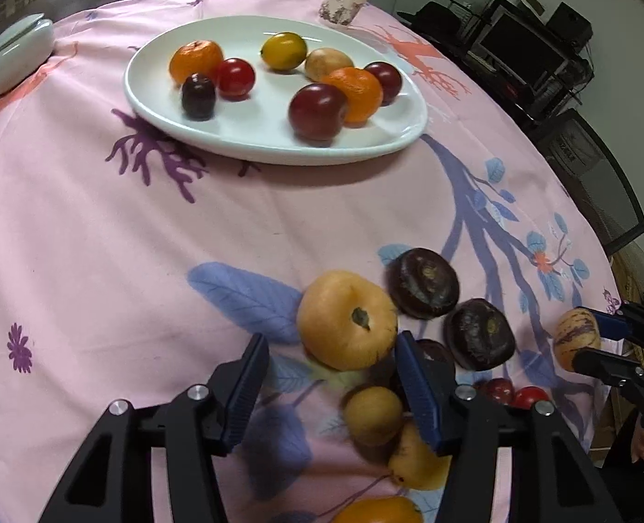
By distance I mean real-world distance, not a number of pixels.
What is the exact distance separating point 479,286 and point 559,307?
0.115 metres

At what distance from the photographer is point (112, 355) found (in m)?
0.099

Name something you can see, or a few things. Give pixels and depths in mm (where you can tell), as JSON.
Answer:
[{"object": "yellow purple-striped melon", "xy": [575, 337]}, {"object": "large pale orange fruit", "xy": [346, 326], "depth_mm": 112}, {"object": "white oval plate", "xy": [247, 129], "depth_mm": 171}, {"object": "lidded white jar", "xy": [16, 53]}, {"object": "paper cup", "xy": [343, 3]}]

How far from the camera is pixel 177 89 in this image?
0.172m

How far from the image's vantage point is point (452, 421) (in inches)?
2.52

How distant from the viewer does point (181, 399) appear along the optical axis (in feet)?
0.234

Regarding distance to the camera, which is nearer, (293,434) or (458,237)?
(293,434)

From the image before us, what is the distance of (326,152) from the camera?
140 mm

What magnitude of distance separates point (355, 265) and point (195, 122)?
0.463 feet

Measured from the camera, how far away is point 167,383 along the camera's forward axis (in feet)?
0.337

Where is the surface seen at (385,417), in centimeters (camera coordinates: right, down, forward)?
(2.6, 6.4, 10.3)

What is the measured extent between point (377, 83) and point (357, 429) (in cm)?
22.5

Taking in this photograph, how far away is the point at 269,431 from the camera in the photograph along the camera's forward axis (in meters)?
0.106

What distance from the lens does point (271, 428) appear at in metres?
0.107

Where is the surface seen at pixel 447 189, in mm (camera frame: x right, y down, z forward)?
(104, -60, 213)

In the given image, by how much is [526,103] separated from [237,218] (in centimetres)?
115.1

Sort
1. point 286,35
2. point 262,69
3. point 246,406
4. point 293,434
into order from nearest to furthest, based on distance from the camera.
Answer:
point 246,406 < point 293,434 < point 286,35 < point 262,69

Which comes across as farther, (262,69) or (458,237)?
(262,69)
